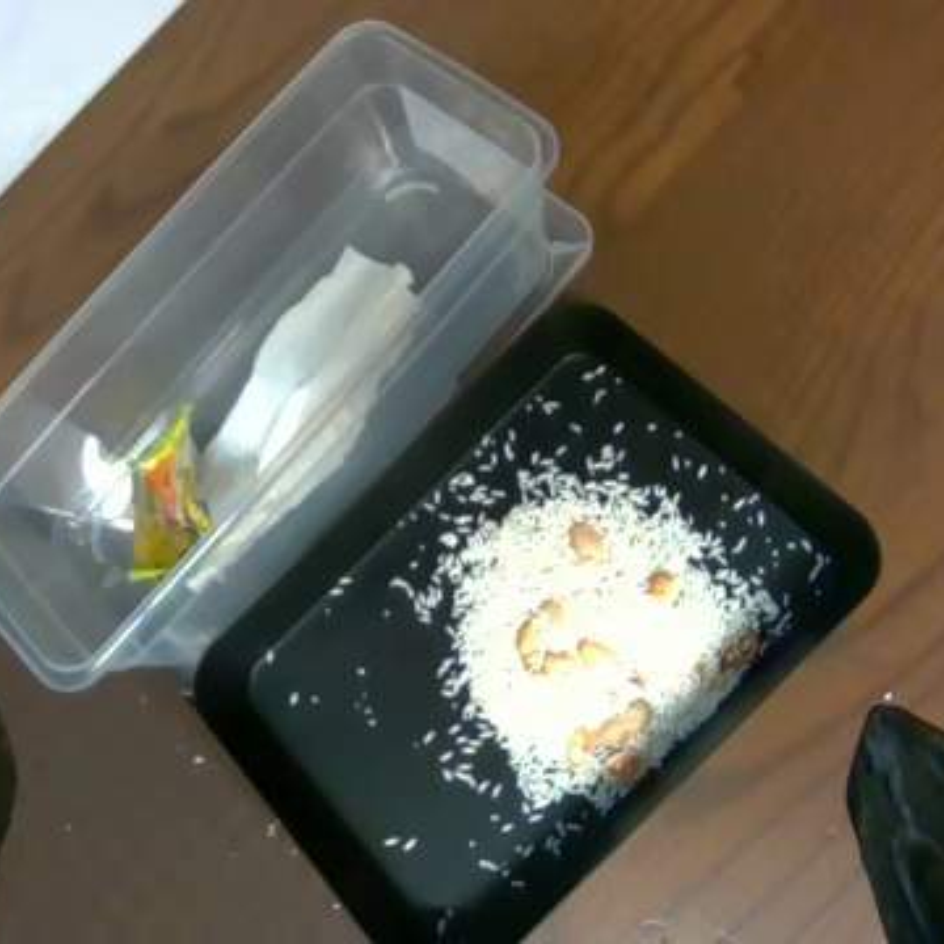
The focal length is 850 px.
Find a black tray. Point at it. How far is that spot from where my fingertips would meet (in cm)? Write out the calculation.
Where the fingertips would meet: at (417, 780), depth: about 9.5 cm
Black tray: at (318, 698), depth: about 42.3 cm
Ahead = object depth - fingertip depth = 42.3 - 9.5 = 32.8 cm
Right of the fingertips: about -5.0 cm
Down from the fingertips: about 8.0 cm
Straight-line distance = sqrt(ahead^2 + right^2 + down^2) = sqrt(32.8^2 + (-5.0)^2 + 8.0^2) = 34.1 cm
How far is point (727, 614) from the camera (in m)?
0.384
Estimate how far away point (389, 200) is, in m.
0.481
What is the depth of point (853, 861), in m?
0.350
